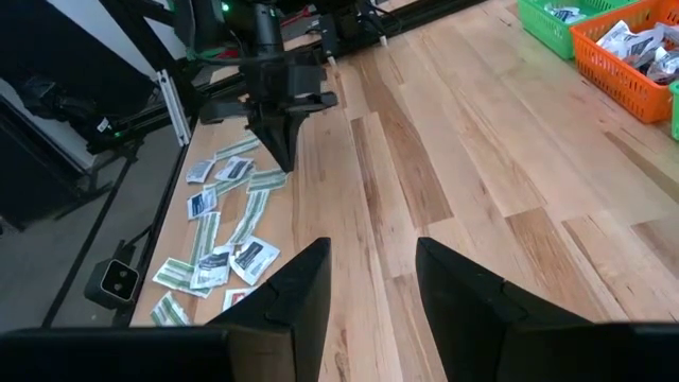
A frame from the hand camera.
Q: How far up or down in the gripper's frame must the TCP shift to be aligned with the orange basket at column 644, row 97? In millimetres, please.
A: up by 24mm
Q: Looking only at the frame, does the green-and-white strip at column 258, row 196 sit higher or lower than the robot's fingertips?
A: higher
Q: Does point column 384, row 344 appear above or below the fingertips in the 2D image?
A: below
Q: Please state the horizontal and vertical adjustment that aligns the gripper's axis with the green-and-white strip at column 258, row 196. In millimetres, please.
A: left by 134mm, down by 122mm
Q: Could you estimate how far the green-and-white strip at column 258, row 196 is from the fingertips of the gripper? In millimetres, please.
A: roughly 398mm
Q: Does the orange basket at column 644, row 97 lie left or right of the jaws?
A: right
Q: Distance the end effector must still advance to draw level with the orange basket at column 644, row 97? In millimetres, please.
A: roughly 250mm
